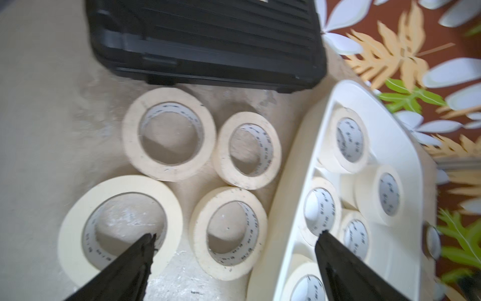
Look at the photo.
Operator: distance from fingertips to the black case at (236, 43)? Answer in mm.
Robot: 233
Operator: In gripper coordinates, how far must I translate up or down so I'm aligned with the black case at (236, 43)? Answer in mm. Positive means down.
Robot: -104
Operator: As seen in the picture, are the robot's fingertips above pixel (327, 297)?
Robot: yes
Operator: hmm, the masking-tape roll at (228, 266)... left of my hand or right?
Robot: left
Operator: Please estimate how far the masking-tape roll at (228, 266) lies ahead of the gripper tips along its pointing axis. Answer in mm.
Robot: 74
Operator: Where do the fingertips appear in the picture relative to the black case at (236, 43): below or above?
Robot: below
